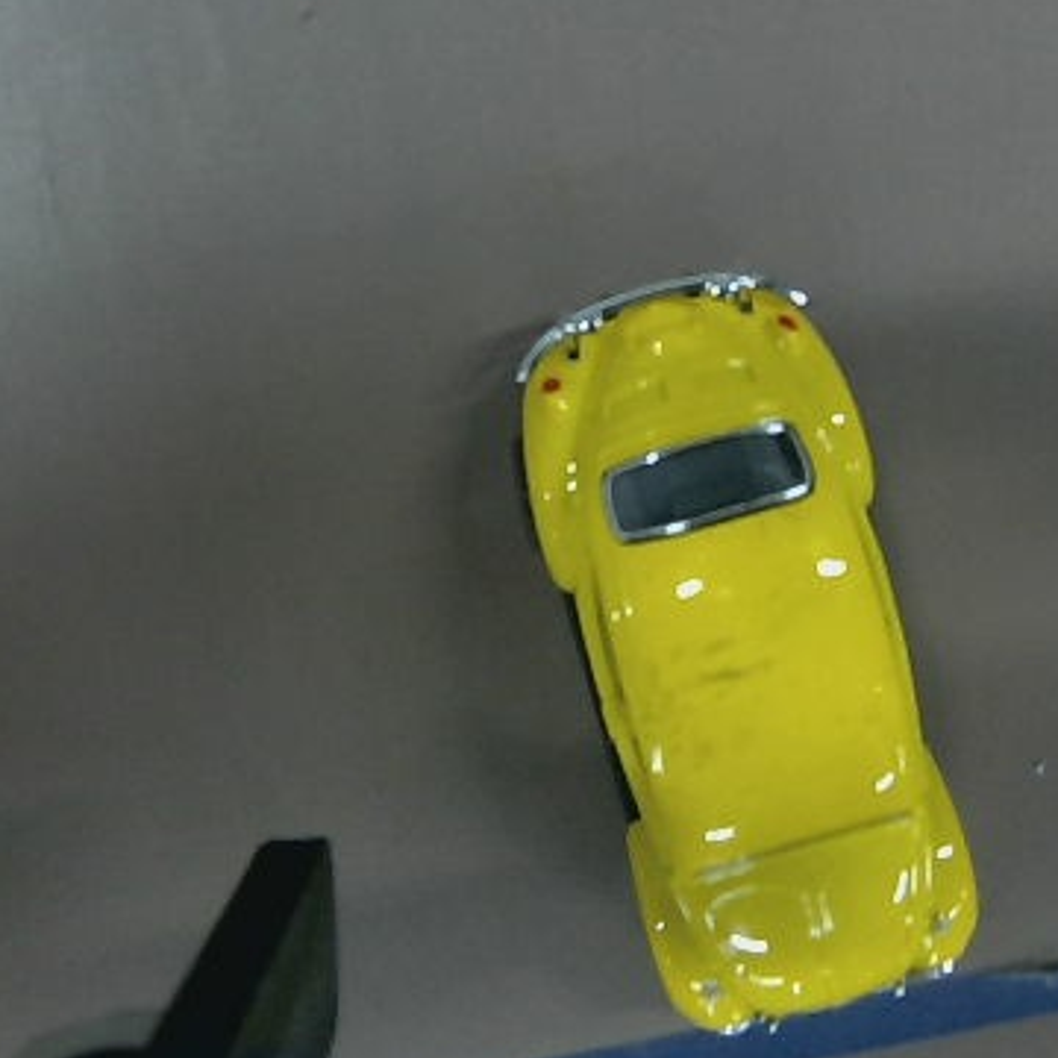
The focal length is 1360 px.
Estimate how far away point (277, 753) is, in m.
0.207
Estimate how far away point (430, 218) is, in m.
0.196
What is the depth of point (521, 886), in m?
0.213
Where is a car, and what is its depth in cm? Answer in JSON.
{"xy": [692, 433], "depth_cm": 17.4}
